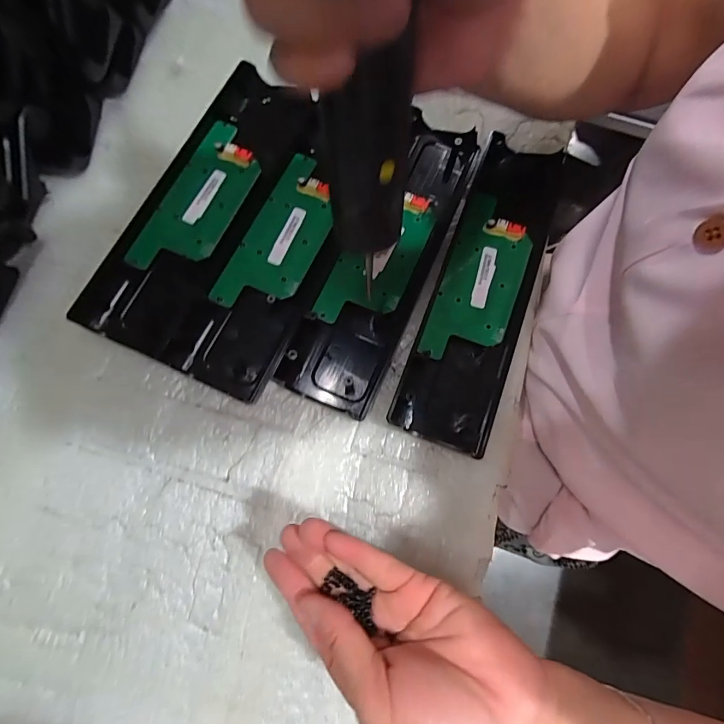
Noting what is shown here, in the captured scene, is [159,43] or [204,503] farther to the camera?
[159,43]

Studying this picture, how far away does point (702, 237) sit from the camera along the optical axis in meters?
0.15

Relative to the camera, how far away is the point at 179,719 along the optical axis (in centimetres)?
22.5

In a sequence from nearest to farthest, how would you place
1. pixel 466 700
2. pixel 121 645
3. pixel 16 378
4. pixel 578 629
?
1. pixel 466 700
2. pixel 121 645
3. pixel 16 378
4. pixel 578 629

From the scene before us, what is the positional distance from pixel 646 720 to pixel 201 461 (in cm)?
26.4

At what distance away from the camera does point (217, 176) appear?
0.995ft

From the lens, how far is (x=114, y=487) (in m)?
0.26

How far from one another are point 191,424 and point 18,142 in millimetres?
235

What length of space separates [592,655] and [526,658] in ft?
3.28

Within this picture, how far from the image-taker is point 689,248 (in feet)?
0.51

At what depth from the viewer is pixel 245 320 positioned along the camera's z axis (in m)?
0.28

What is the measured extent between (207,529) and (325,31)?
25.9 cm

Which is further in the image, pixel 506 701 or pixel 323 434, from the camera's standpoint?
pixel 323 434

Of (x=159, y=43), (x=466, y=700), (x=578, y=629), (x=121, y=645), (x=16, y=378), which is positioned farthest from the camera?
(x=578, y=629)

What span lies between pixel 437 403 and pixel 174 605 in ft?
0.68

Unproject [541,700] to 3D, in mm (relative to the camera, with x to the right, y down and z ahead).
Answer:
(74, 140, 163)

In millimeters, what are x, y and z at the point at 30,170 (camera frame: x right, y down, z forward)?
(-241, -139, 288)

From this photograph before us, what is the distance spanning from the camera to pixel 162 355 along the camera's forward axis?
273 mm

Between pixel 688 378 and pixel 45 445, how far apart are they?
352 mm

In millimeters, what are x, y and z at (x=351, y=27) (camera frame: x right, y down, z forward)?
(-3, -94, 111)

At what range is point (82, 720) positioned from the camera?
0.732ft

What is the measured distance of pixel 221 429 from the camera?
0.27 m

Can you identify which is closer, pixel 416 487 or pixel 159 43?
pixel 416 487
